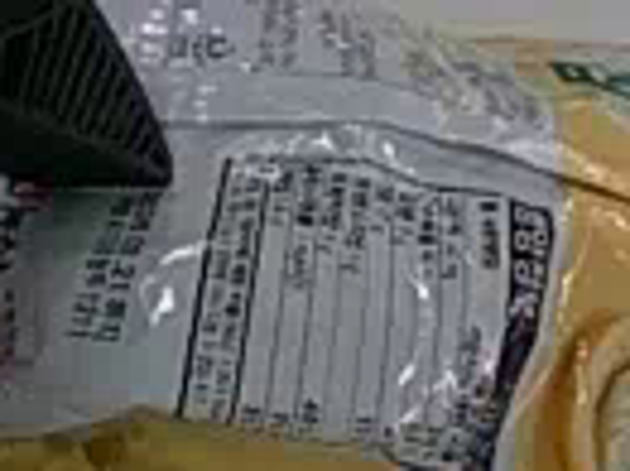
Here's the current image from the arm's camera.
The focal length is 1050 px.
- Calculate the distance from the spot at (x=31, y=31) to the spot at (x=2, y=420).
(1) 1.5 inches
(2) 2.3 inches
(3) 3.4 inches
(4) 5.1 inches
- 2
- which one closer to camera, the spot at (x=483, y=314) or the spot at (x=478, y=60)?
(1) the spot at (x=483, y=314)
(2) the spot at (x=478, y=60)
- 1
- Where along the depth axis is the spot at (x=2, y=420), counting from the camera?
(1) 3.6 inches
(2) 6.5 inches
(3) 2.0 inches
- 2
- Depth check: is the spot at (x=31, y=31) in front of the spot at (x=334, y=31) from the camera's point of view?
(1) No
(2) Yes
- 2
- How far from the camera would you say the spot at (x=175, y=305) is?
(1) 6.7 inches
(2) 11.0 inches
- 1
- depth from camera for the spot at (x=170, y=367)
(1) 6.5 inches
(2) 4.3 inches
- 1
- Calculate the distance from the spot at (x=170, y=367) to the spot at (x=483, y=314).
(1) 2.2 inches
(2) 1.1 inches
- 1
